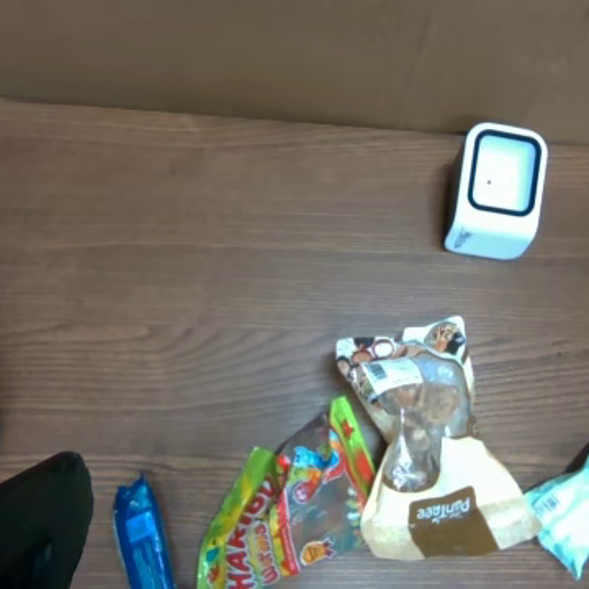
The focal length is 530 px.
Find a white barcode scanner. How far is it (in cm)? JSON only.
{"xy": [501, 164], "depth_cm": 55.1}
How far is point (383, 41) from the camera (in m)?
0.528
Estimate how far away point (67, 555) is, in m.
0.085
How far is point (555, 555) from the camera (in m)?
0.498
